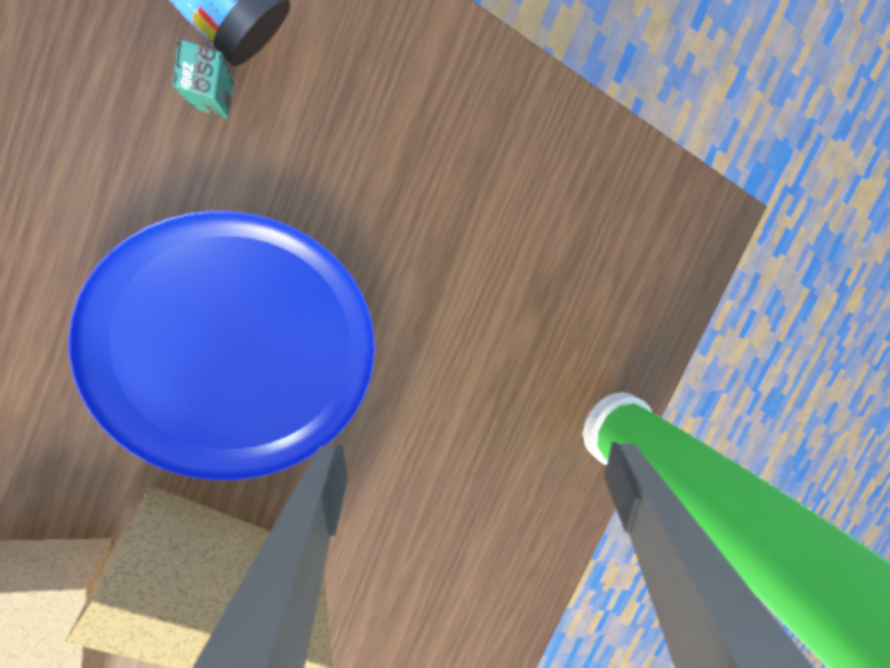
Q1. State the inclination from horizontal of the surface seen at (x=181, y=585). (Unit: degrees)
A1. 90°

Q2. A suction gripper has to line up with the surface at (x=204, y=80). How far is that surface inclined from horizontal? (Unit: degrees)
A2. 0°

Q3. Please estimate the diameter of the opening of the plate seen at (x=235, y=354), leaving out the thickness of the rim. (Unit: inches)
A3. 9 in

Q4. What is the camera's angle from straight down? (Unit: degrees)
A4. 23°

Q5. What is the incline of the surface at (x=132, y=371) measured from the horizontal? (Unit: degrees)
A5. 0°

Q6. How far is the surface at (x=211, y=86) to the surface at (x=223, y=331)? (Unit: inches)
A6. 8 in

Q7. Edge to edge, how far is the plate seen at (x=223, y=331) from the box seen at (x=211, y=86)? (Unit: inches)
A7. 3 in

